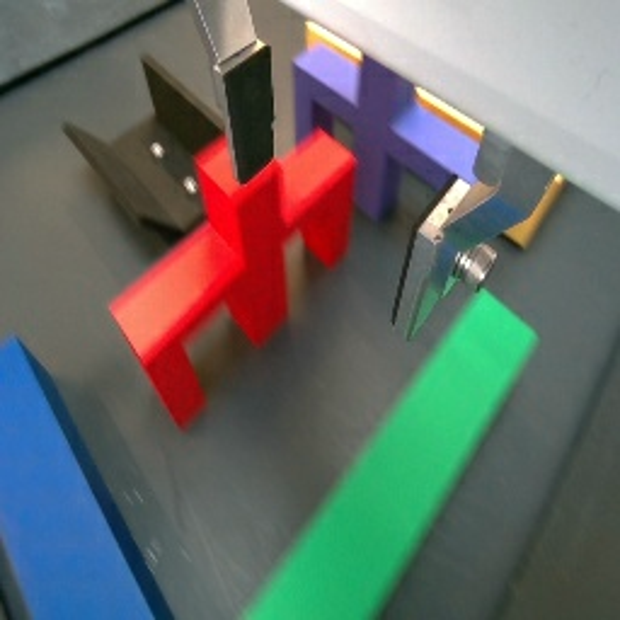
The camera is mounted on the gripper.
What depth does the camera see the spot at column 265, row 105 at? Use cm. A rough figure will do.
14 cm

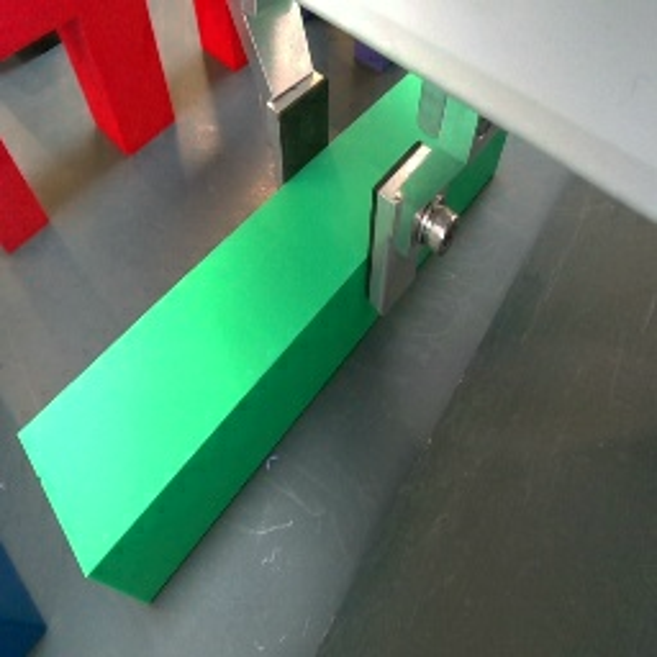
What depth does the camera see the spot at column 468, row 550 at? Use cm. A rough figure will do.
10 cm

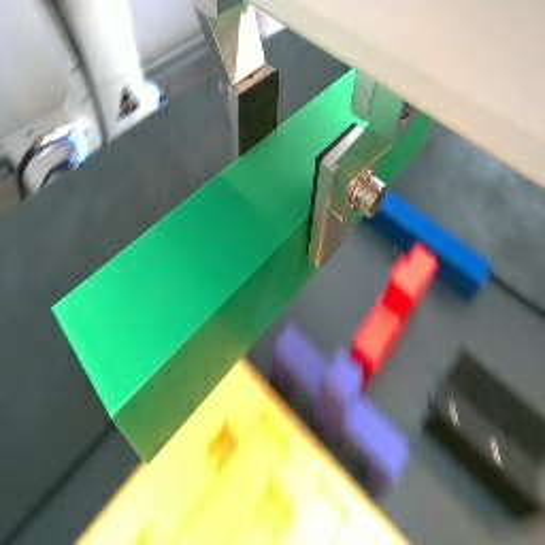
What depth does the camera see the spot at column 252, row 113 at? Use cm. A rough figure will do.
15 cm

